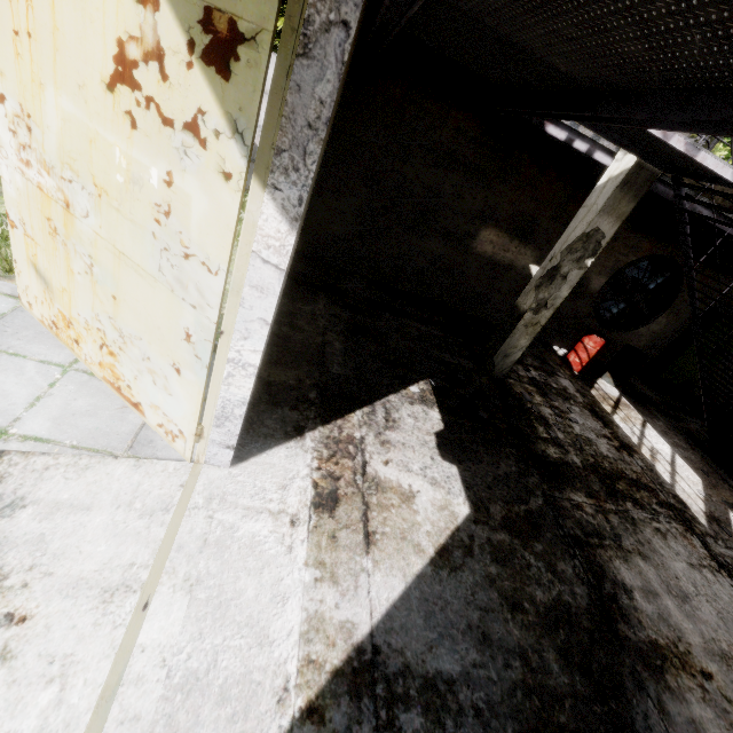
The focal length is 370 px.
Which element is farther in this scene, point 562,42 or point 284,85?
point 562,42

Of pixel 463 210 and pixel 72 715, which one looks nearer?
pixel 72 715

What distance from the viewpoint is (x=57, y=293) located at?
3.53m

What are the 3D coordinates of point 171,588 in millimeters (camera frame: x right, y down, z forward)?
(-1381, 1567, 2592)

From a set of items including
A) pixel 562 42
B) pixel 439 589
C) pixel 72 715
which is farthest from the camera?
pixel 439 589

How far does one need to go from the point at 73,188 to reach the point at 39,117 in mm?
535

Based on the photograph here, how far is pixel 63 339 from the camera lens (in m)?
3.80

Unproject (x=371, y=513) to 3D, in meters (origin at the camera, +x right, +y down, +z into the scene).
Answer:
(0.05, 1.49, 3.71)

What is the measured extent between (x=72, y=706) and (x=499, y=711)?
2.84 meters

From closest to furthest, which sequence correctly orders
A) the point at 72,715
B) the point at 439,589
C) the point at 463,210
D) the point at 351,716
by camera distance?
the point at 72,715
the point at 351,716
the point at 439,589
the point at 463,210

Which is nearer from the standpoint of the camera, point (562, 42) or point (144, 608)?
point (144, 608)

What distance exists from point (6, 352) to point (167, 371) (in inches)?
98.8

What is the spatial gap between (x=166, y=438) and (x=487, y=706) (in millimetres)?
3425

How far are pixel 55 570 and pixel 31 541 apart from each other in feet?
1.10

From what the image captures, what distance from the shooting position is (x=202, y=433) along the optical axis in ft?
10.4

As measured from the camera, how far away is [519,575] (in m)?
3.82

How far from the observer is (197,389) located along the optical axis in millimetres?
2906

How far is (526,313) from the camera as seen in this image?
6.37 meters

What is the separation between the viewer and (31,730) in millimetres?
1931

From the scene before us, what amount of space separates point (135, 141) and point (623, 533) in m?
6.79

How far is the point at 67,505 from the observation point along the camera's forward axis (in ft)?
9.48

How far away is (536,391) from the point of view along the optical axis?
24.8 feet

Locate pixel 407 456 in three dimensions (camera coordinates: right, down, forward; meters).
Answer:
(0.51, 1.12, 4.56)
